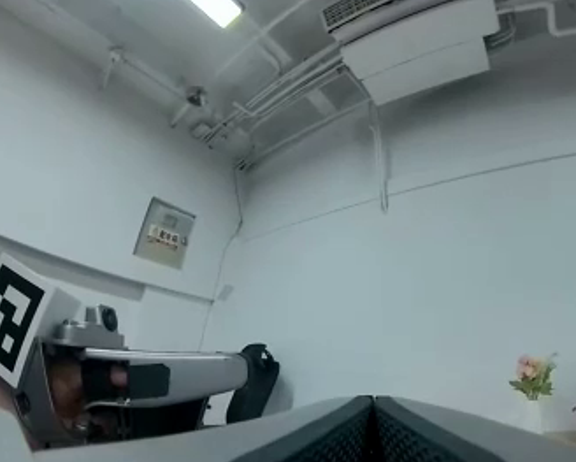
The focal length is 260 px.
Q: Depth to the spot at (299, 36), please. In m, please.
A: 2.05
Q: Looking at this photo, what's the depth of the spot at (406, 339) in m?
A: 1.24
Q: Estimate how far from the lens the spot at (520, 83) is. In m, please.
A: 1.29
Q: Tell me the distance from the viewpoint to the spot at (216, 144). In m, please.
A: 3.03
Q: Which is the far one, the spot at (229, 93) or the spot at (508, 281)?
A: spot at (229, 93)
